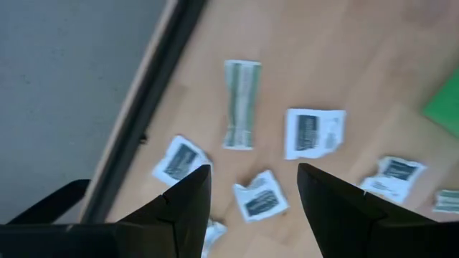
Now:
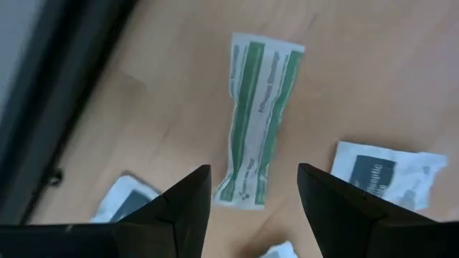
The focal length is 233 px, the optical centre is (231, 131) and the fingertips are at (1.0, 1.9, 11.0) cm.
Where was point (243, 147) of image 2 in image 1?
[237, 115]
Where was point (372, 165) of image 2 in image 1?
[306, 119]
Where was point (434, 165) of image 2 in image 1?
[340, 117]
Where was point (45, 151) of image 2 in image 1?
[141, 125]
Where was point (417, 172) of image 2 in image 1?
[331, 121]
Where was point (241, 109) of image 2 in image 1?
[233, 95]
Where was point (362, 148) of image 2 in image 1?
[300, 111]
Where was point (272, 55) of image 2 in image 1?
[244, 68]
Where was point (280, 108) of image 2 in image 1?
[252, 94]
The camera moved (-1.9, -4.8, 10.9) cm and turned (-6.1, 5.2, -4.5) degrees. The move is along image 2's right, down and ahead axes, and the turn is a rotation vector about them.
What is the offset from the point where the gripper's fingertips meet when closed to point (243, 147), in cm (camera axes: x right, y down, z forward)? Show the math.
In image 1: (237, 115)
Lens distortion: small
Corrected for the turn = (237, 115) rotated by (6.1, -5.2, 4.5) degrees = (218, 89)
Disparity in y = 89 − 147 = -58 px
Pixels from centre = 89 − 131 = -42 px
Depth = (focal length × move down − pixels from centre × move ahead) ÷ disparity = (233 × (-4.8) − (-42) × 10.9) ÷ (-58) = (-1118.4 − (-457.8)) ÷ (-58) = -660.6 ÷ (-58) = 11.4 cm
Right of the camera = (x − centre x) × depth ÷ focal length = (243 − 231) × 11.4 ÷ 233 = 0.6 cm
Down from the camera = (y − centre y) × depth ÷ focal length = (147 − 131) × 11.4 ÷ 233 = 0.8 cm
From the fingertips = (right, down, depth) − fingertips = (0.6, 0.8, 11.4) − (1.0, 1.9, 11.0) = (-0.4, -1.1, 0.4) cm
If I closed now, would that point be between the fingertips? maybe
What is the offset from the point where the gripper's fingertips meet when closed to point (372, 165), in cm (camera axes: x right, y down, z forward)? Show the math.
In image 1: (306, 119)
Lens distortion: small
Corrected for the turn = (306, 119) rotated by (6.1, -5.2, 4.5) degrees = (286, 100)
Disparity in x = 286 − 372 = -86 px
Pixels from centre = 286 − 231 = 55 px
Depth = (focal length × move right − pixels from centre × move ahead) ÷ disparity = (233 × (-1.9) − 55 × 10.9) ÷ (-86) = (-442.7 − 599.5) ÷ (-86) = -1042.2 ÷ (-86) = 12.1 cm
Right of the camera = (x − centre x) × depth ÷ focal length = (372 − 231) × 12.1 ÷ 233 = 7.3 cm
Down from the camera = (y − centre y) × depth ÷ focal length = (165 − 131) × 12.1 ÷ 233 = 1.8 cm
From the fingertips = (right, down, depth) − fingertips = (7.3, 1.8, 12.1) − (1.0, 1.9, 11.0) = (6.3, -0.1, 1.1) cm
If I closed now, would that point be between the fingertips? no
